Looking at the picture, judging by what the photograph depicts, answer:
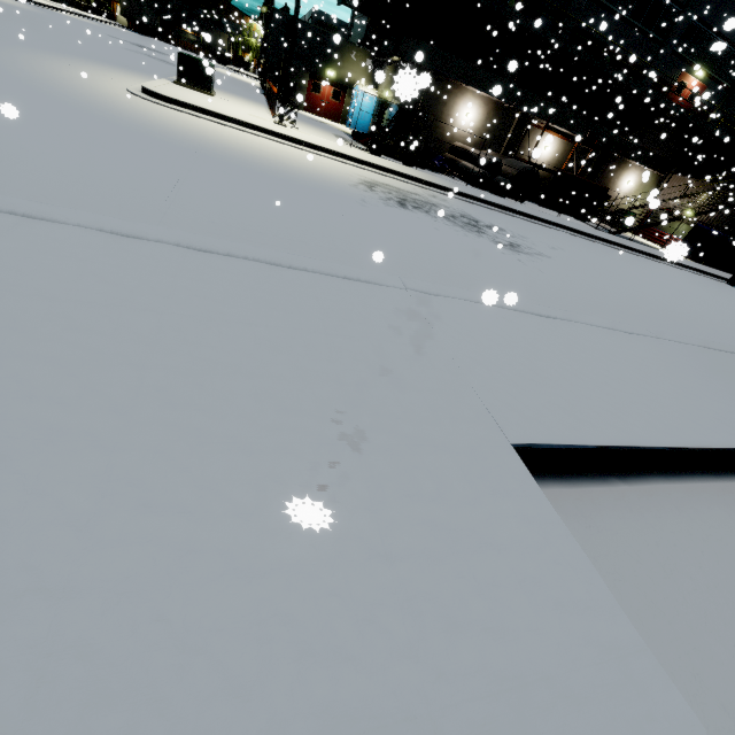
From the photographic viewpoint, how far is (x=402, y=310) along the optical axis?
407cm

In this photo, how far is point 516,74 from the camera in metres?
23.5

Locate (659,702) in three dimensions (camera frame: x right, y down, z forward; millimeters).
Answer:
(1278, 1463, 1606)

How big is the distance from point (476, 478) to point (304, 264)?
2.95 meters

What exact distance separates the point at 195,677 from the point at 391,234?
748 centimetres

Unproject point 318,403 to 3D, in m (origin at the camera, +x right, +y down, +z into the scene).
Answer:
(-0.33, 0.24, 2.45)

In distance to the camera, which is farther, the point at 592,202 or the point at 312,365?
the point at 592,202

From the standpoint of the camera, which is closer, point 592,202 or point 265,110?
point 265,110

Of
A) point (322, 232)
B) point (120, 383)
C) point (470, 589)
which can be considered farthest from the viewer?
point (322, 232)

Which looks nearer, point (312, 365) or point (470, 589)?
point (470, 589)

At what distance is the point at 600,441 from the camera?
316 cm

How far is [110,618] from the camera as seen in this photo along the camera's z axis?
1.27 metres

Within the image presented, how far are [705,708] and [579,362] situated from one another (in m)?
3.15

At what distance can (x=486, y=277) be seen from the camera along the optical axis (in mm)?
7227

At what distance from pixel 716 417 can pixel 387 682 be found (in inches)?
202

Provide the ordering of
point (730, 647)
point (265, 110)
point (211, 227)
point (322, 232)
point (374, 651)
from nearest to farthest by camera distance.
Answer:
1. point (374, 651)
2. point (730, 647)
3. point (211, 227)
4. point (322, 232)
5. point (265, 110)

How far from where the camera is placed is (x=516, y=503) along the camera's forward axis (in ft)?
7.48

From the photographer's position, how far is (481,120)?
24.8m

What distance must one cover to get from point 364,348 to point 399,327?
2.20 ft

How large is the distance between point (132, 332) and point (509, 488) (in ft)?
8.79

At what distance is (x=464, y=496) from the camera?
2.20 m

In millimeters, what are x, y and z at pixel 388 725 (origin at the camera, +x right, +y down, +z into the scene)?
(74, 1241, 1274)

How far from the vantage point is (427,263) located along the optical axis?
6.75 metres
